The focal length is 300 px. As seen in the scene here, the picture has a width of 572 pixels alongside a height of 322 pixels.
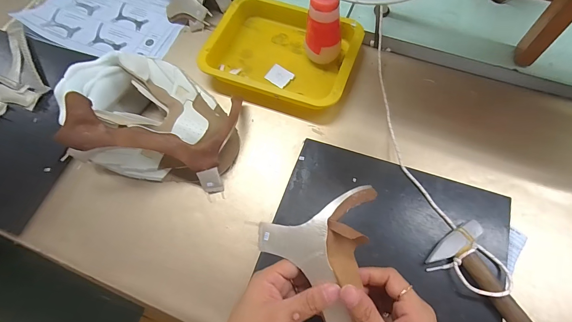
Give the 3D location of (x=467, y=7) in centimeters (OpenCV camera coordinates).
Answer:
(34.4, -29.0, 54.0)

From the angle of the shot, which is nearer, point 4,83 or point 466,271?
point 466,271

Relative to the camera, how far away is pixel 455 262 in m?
0.368

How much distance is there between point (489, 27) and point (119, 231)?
2.317ft

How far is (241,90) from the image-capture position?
53.7cm

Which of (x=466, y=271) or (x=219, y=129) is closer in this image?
(x=466, y=271)

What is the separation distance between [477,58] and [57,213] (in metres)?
0.716

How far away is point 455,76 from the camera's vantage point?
19.68 inches

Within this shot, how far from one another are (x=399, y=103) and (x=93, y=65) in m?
0.479

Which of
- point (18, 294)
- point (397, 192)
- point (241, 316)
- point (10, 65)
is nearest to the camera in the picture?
point (241, 316)

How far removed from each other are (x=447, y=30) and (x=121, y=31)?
0.620 m

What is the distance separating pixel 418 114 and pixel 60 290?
126.6 centimetres

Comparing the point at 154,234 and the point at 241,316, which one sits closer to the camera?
the point at 241,316

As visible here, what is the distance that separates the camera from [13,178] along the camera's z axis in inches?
20.51

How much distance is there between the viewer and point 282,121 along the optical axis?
1.658 ft

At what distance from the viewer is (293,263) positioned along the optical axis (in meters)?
0.282

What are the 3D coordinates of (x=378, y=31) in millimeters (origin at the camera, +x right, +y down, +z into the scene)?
(164, -229, 519)

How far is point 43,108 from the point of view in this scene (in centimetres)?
52.4

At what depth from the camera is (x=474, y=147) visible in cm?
46.1

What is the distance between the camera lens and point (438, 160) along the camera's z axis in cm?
45.1

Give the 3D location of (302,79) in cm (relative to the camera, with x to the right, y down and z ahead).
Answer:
(3.2, -14.5, 53.5)

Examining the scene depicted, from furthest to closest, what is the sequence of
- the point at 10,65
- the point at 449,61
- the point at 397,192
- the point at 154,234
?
the point at 10,65
the point at 449,61
the point at 154,234
the point at 397,192

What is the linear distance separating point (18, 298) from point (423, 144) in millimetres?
1339
